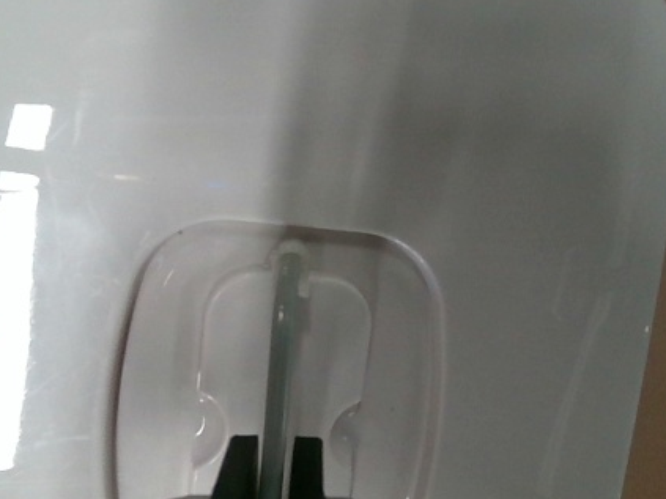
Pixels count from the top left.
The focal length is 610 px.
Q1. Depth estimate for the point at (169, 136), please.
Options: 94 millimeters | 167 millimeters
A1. 167 millimeters

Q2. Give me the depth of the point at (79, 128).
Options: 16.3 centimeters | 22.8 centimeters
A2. 16.3 centimeters

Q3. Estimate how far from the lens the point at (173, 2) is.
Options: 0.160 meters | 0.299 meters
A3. 0.160 meters

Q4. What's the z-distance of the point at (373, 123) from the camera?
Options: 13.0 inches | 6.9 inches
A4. 6.9 inches

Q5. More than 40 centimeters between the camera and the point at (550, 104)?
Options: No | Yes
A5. No

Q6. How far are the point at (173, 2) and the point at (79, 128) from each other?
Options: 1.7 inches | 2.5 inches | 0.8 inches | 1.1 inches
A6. 1.7 inches

